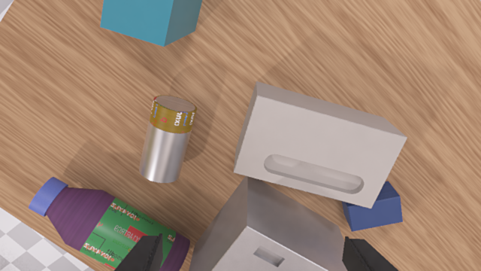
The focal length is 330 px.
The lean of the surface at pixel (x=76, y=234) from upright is 82°.
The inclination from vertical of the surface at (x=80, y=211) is 39°.
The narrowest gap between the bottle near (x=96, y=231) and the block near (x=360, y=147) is 0.091 metres.
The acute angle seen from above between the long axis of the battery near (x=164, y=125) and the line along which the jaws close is 76°.
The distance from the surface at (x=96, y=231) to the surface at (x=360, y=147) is 0.208 metres.
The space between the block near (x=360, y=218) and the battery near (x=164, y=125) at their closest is 0.137 metres.
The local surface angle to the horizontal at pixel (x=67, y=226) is 27°.
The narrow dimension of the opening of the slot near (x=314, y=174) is 0.016 metres.
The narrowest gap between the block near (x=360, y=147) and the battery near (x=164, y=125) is 0.038 metres.
